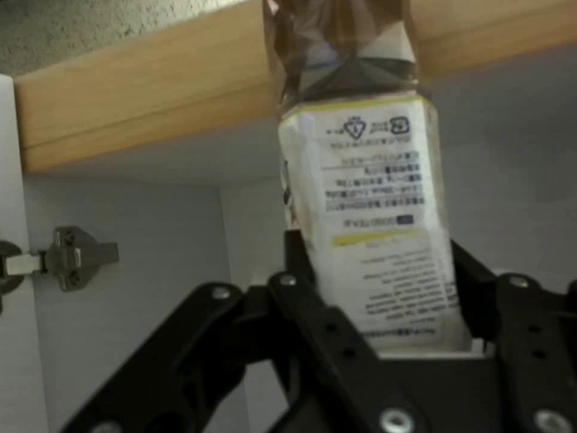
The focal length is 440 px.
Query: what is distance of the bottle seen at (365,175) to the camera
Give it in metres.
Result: 0.138 metres.
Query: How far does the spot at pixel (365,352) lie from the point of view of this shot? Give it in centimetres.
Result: 8.9 centimetres.
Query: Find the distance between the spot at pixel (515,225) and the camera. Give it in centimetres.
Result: 43.7 centimetres.
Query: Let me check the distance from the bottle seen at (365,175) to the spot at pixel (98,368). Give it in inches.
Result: 12.1 inches.
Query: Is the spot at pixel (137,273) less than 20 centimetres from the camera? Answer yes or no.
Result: No.
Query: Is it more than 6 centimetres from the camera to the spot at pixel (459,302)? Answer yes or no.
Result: Yes.
